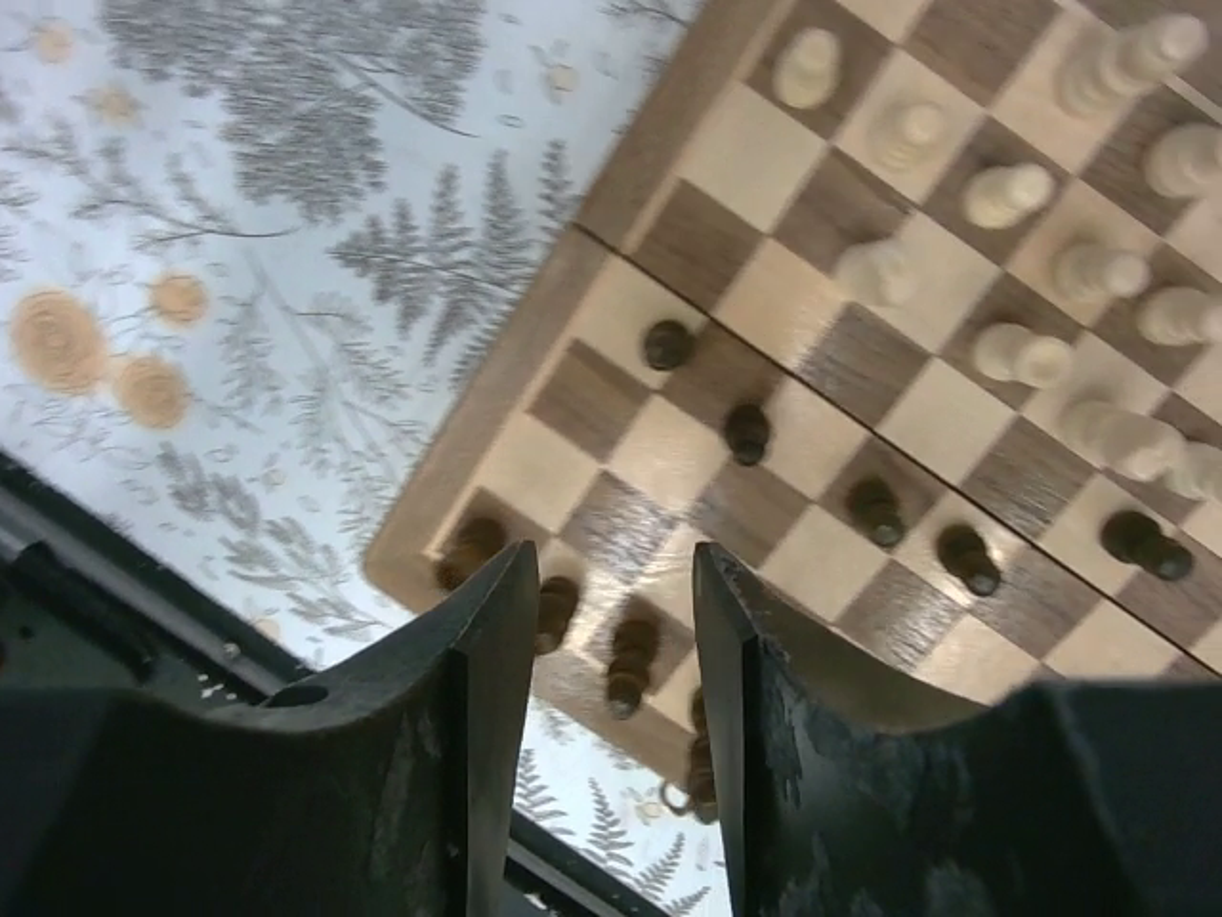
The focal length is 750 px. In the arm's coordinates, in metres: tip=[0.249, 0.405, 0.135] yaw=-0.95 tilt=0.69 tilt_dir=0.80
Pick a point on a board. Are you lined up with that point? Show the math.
Board: at (659, 115)
Going straight down, the gripper lands at: (657, 471)
Offset right in the picture ≈ 0.002 m
Offset up in the picture ≈ 0.106 m
Picture right, in the arm's axes = (cos(yaw), sin(yaw)) = (cos(-0.95), sin(-0.95)) = (0.582, -0.813)
Picture up, in the arm's axes = (-sin(yaw), cos(yaw)) = (0.813, 0.582)
Move = offset right · picture right + offset up · picture up = 0.002 · (0.582, -0.813) + 0.106 · (0.813, 0.582) = (0.087, 0.060) m
Goal = tip + move = (0.249, 0.405) + (0.087, 0.060) = (0.336, 0.465) m
Distance to move = √(0.087² + 0.060²) = 0.106 m
Lined up (within 0.02 m)? 0.106 ≥ 0.02, so no
